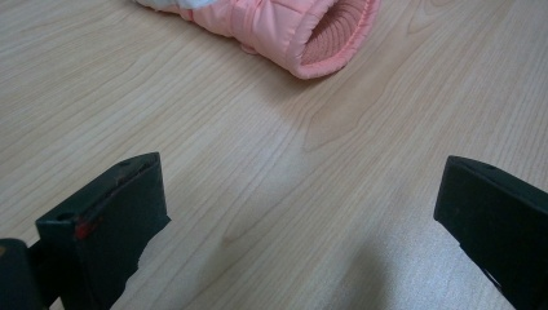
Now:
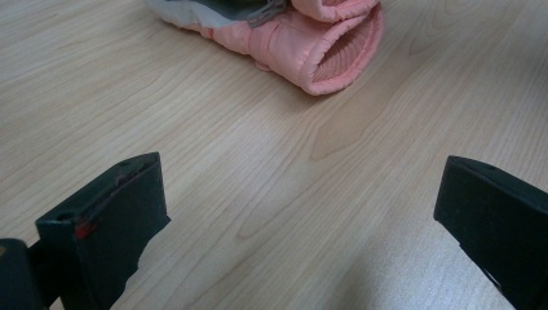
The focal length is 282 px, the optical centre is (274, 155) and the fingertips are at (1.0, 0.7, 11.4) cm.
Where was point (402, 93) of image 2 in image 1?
[401, 76]
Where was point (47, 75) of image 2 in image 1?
[8, 62]
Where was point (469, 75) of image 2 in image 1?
[472, 55]
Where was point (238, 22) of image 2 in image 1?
[218, 1]
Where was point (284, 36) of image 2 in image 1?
[268, 13]
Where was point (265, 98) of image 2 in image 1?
[252, 84]
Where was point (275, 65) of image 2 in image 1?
[261, 46]
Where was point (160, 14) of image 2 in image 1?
out of view
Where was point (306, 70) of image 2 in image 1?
[293, 51]
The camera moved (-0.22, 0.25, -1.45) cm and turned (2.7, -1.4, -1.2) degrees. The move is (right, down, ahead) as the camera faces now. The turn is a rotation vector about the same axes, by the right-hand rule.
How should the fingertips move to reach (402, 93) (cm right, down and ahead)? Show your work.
In image 1: (401, 76)
Lens distortion: small
With the camera's turn undone = (401, 76) rotated by (-2.7, 1.4, 1.2) degrees = (409, 92)
Shift in x = 409 - 402 = 7 px, too small to triangulate
Depth ~ 18.9 cm
Right of the camera = (x - centre x) * depth / focal length = (402 - 274) * 18.9 / 282 = 8.6 cm
Down from the camera = (y - centre y) * depth / focal length = (93 - 155) * 18.9 / 282 = -4.2 cm
Offset = (right, down, depth) - fingertips = (8.6, -4.2, 18.9) - (1.0, 0.7, 11.4) = (7.6, -4.9, 7.5) cm
Is that point where the fingertips would close? no
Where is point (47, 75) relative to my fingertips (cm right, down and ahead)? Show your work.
In image 1: (8, 62)
Lens distortion: small
With the camera's turn undone = (8, 62) rotated by (-2.7, 1.4, 1.2) degrees = (26, 73)
Shift in x = 26 - 47 = -21 px
Pixels from centre = 26 - 274 = -248 px
Depth = (focal length * move right - pixels from centre * move ahead) / shift = (282 * (-0.22) - (-248) * (-1.45)) / (-21) = (-62.04 - 359.6) / (-21) = -421.64 / (-21) = 20.1 cm
Right of the camera ~ -16.4 cm
Down from the camera ~ -5.8 cm
Offset = (right, down, depth) - fingertips = (-16.4, -5.8, 20.1) - (1.0, 0.7, 11.4) = (-17.4, -6.5, 8.7) cm
Is that point where the fingertips would close? no
